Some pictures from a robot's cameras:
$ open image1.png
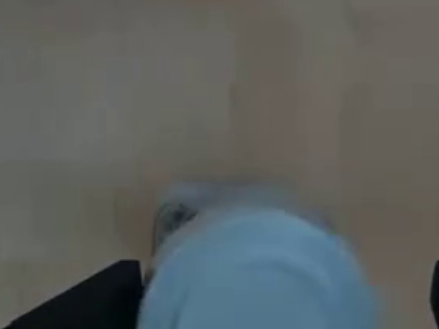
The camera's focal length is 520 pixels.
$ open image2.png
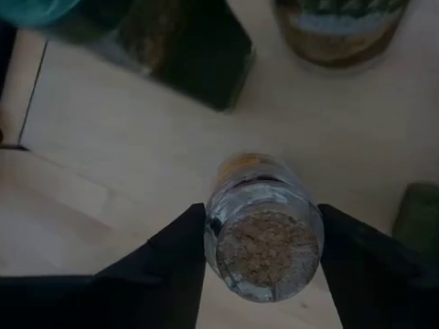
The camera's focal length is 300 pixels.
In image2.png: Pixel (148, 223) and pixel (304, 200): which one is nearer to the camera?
Pixel (304, 200).
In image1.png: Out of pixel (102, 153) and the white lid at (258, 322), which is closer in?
The white lid at (258, 322).
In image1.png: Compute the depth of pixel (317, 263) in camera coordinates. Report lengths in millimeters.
About 93 mm.
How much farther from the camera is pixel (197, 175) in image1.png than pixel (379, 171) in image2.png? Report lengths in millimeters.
57 mm.
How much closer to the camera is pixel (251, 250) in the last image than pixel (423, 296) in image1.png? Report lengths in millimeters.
127 mm.
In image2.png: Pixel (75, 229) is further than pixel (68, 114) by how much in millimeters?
About 187 mm.
